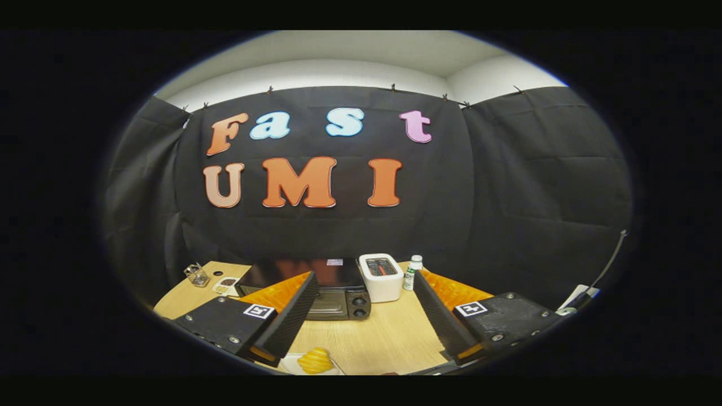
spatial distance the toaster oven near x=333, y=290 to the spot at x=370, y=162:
75 centimeters.
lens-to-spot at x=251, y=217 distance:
91 centimeters.
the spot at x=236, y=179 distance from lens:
88 centimeters.
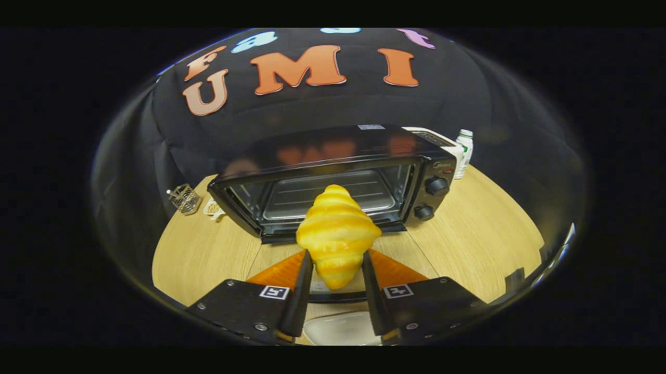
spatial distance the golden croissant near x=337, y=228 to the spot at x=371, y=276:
5 centimeters.
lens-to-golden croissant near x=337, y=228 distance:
13 centimeters.
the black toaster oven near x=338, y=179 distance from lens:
40 centimeters.
